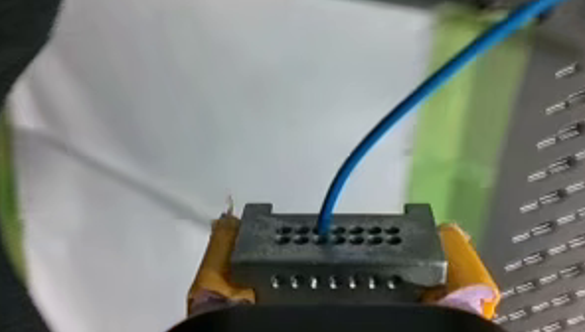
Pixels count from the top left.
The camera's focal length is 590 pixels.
The photo places the spot at pixel (170, 22) at a depth of 16.8 inches.
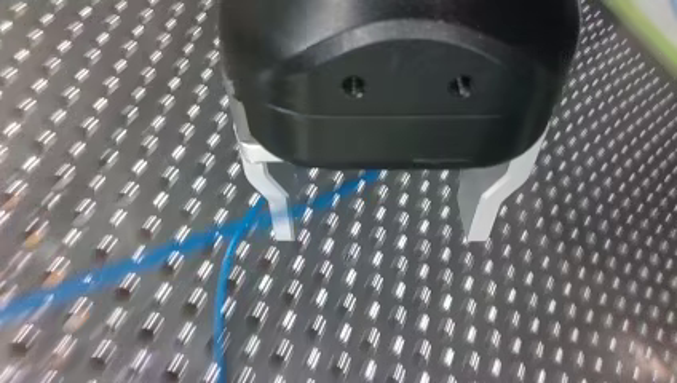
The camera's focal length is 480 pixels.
The photo places the spot at pixel (427, 305) at a depth of 10.2 inches.
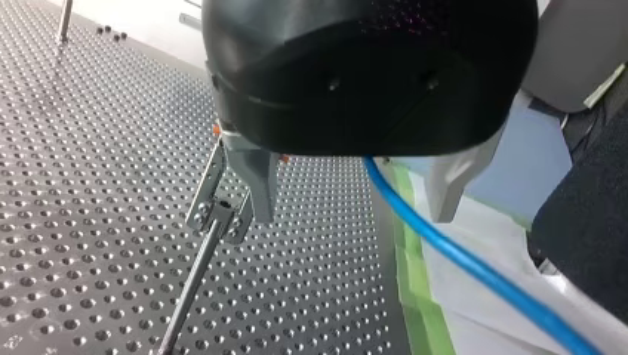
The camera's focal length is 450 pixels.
The photo places the forked clip at pixel (218, 210) at a depth of 9.4 inches.
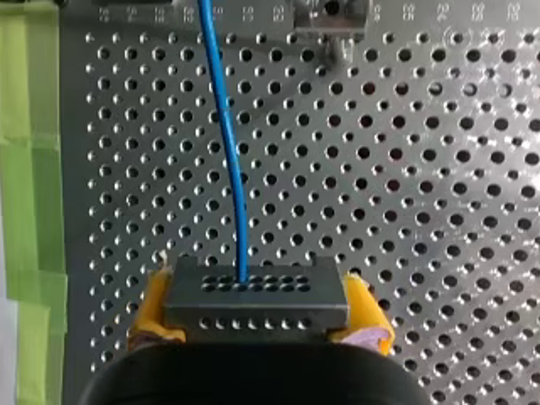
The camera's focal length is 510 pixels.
The photo places the dark grey connector at pixel (255, 294) at a depth of 4.4 inches.
